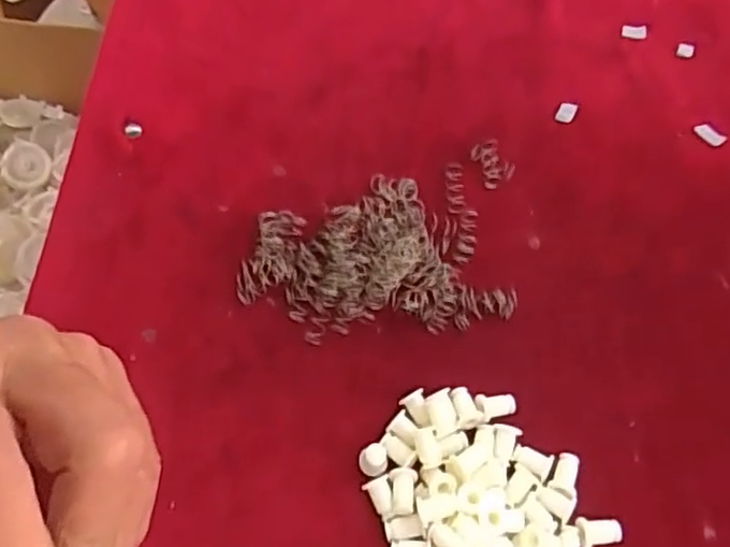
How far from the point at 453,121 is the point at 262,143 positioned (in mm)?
103

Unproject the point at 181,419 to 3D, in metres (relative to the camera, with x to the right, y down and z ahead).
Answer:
(-0.076, 0.060, 0.284)

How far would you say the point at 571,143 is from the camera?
0.368 metres

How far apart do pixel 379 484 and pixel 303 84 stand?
21.1 centimetres

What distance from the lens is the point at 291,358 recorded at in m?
0.298

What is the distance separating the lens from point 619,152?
1.187ft

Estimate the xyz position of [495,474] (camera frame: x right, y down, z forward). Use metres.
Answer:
(0.051, 0.078, 0.272)

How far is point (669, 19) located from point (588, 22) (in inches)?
2.09

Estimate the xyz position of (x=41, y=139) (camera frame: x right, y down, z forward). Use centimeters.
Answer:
(-43.6, -18.1, 89.2)

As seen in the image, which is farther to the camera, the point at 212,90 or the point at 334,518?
the point at 212,90

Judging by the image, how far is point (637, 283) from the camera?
0.331 meters

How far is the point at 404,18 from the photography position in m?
0.390

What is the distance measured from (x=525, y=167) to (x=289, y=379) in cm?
16.5

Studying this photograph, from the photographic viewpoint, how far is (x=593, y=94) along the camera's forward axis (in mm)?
381

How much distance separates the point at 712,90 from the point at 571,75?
8.4cm

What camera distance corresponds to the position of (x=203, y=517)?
0.269 m

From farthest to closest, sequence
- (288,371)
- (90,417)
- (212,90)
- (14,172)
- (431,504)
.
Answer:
1. (14,172)
2. (212,90)
3. (288,371)
4. (431,504)
5. (90,417)

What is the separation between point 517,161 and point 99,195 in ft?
0.692

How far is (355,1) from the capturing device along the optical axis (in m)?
0.397

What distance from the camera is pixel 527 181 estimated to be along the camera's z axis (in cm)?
34.8

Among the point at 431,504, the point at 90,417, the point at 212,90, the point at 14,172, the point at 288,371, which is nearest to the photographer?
the point at 90,417

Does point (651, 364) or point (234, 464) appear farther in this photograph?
point (651, 364)

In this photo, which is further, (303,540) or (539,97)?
(539,97)
